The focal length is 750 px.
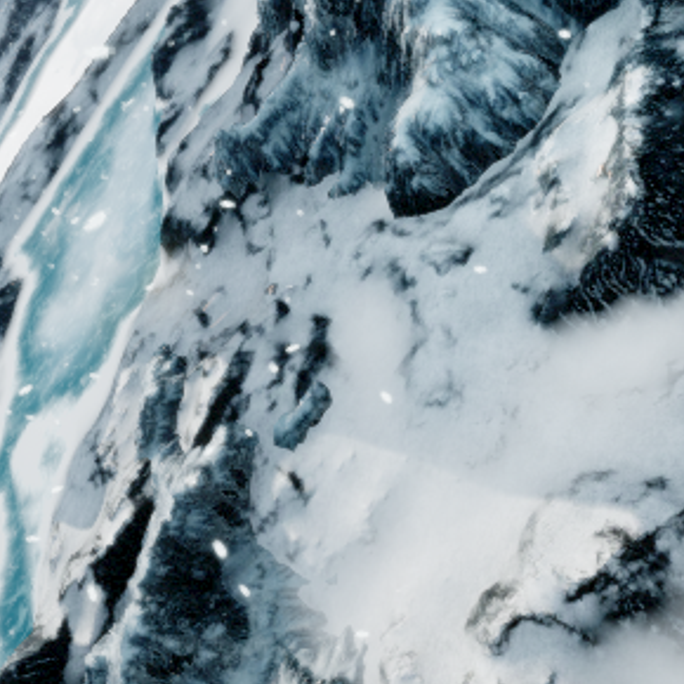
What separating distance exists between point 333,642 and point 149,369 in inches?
131

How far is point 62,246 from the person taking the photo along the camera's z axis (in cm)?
1158

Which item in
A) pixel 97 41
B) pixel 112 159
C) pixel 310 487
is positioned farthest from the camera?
pixel 97 41

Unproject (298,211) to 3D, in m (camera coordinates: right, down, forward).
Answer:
(-0.40, -1.07, 6.49)

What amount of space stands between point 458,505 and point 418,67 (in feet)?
10.1

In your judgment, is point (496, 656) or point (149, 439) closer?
point (496, 656)

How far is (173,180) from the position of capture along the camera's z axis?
29.0ft

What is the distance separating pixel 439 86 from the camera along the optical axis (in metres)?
5.25

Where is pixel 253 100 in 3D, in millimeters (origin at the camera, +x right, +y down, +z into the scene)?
(-864, -2217, 7225)

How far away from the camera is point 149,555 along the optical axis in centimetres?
492

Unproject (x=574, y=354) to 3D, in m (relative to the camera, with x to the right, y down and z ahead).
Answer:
(1.19, 0.09, 4.10)

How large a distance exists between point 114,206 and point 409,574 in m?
8.62

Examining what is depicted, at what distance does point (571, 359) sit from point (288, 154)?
3.49 m

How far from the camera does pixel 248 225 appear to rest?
6870 mm

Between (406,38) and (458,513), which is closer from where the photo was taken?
(458,513)

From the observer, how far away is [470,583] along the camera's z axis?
148 inches

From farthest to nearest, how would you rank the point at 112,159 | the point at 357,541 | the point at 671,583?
the point at 112,159
the point at 357,541
the point at 671,583

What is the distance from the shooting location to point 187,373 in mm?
6188

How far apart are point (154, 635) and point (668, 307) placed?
3.42 metres

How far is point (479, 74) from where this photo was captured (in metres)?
5.14

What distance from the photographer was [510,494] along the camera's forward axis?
3.90 m

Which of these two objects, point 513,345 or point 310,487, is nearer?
point 513,345

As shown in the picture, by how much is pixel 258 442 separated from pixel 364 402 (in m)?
0.85
